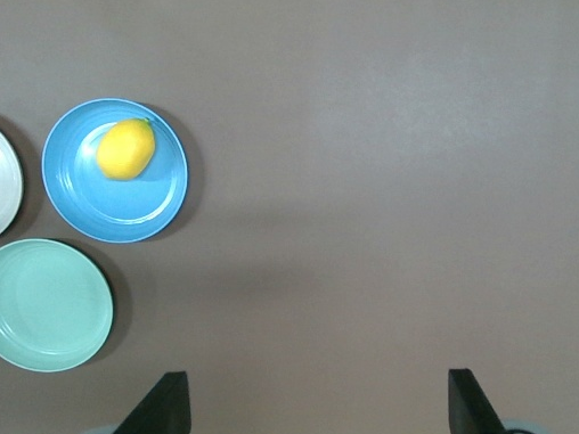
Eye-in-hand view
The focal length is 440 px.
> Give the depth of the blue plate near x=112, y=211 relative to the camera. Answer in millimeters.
624 millimeters
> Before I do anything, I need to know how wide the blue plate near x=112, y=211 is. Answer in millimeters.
196 millimeters
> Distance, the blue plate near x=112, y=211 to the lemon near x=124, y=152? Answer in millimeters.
113 millimeters
